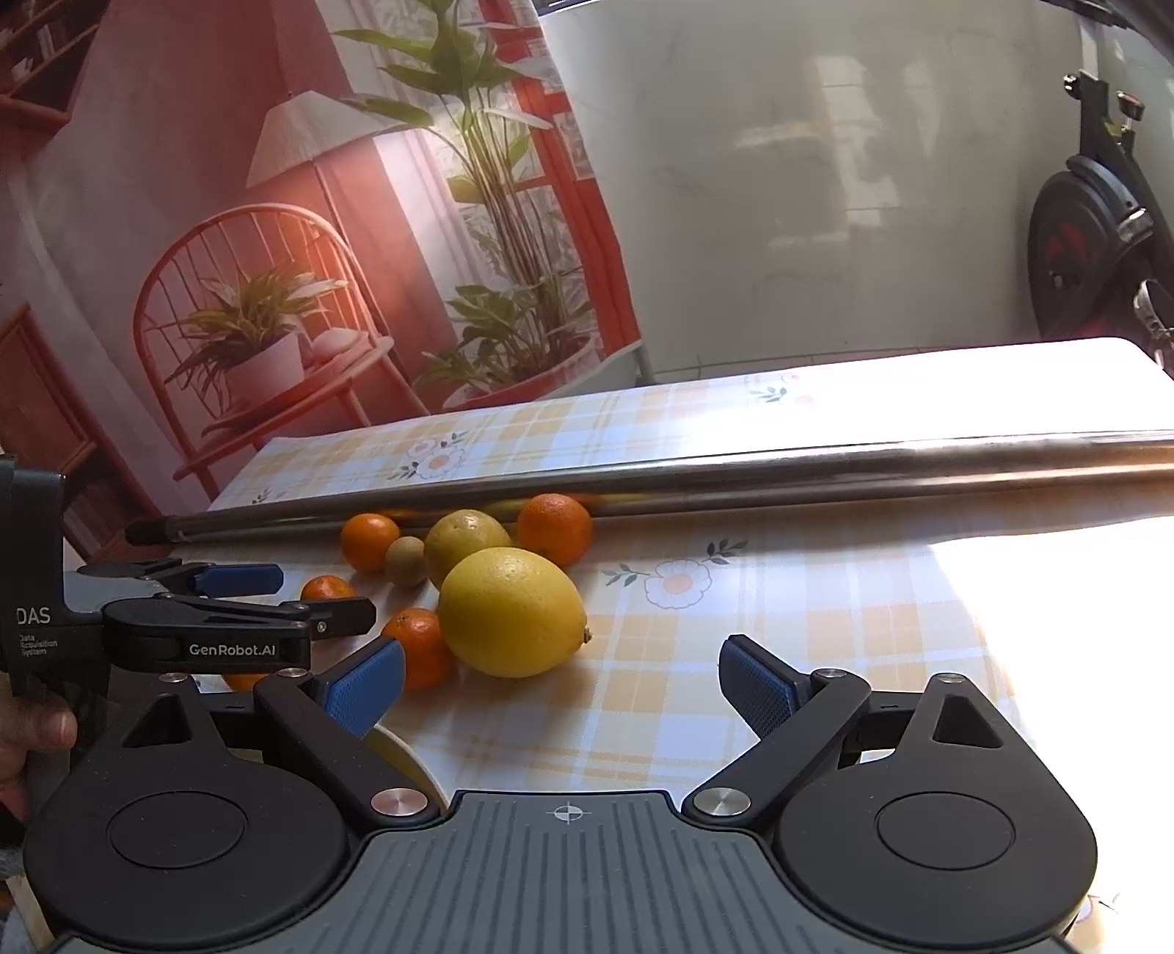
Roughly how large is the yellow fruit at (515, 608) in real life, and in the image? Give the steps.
Physical size ≈ 5.8 cm
Opposite edges: (448, 643), (571, 581)
Apparent size = √((571 - 448)² + (643 - 581)²) = 138 px
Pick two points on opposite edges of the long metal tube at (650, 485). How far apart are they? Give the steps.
Physical size ≈ 2.7 cm
Opposite edges: (649, 461), (652, 513)
Apparent size = √((652 - 649)² + (513 - 461)²) = 52 px
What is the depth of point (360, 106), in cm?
67.5
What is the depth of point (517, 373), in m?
1.045
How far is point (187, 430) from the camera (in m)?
0.778
